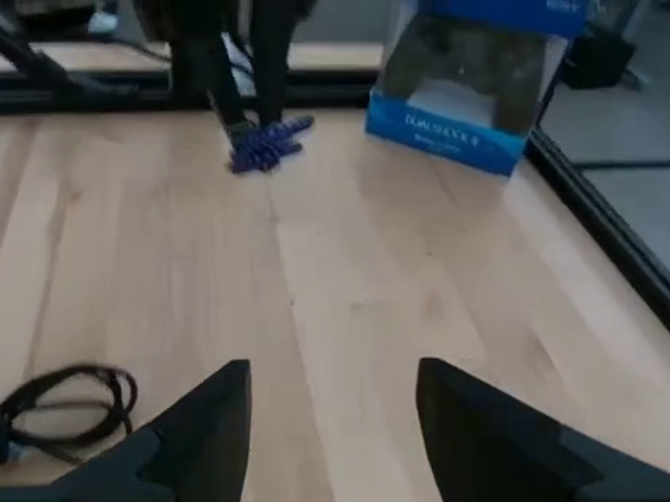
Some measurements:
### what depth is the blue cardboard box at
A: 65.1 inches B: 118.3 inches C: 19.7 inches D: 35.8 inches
C: 19.7 inches

